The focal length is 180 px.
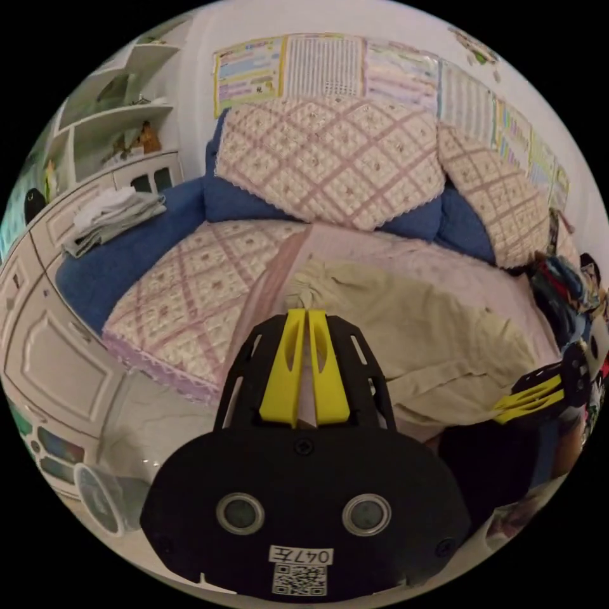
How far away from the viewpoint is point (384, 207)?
0.766 meters

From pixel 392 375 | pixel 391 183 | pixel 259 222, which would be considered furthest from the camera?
pixel 259 222

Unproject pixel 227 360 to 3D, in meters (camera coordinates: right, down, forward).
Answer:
(-0.195, 0.123, 0.400)

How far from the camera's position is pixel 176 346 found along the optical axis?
428 mm

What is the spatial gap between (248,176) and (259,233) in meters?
0.344

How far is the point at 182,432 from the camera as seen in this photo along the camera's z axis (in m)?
0.875

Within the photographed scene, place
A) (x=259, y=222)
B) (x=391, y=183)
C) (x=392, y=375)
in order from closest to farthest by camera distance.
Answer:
1. (x=392, y=375)
2. (x=391, y=183)
3. (x=259, y=222)

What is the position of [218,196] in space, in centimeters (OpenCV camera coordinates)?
(-51.7, -66.0, 83.8)

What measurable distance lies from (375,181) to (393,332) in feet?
2.487

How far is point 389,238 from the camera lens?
0.848m

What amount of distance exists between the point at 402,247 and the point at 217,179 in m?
1.083

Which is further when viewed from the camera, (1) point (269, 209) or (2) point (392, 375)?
(1) point (269, 209)

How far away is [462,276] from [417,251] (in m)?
0.270

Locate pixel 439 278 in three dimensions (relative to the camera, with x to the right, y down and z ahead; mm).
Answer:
(588, -141, 657)

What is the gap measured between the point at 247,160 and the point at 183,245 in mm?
581

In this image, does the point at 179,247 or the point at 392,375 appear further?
the point at 179,247

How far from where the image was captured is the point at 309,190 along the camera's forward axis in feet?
2.537

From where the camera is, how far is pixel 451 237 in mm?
835

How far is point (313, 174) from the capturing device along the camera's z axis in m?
0.738

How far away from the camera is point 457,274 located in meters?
0.694

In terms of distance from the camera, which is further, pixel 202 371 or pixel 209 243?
pixel 209 243

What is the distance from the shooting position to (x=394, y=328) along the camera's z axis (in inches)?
17.99

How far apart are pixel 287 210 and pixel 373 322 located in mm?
720
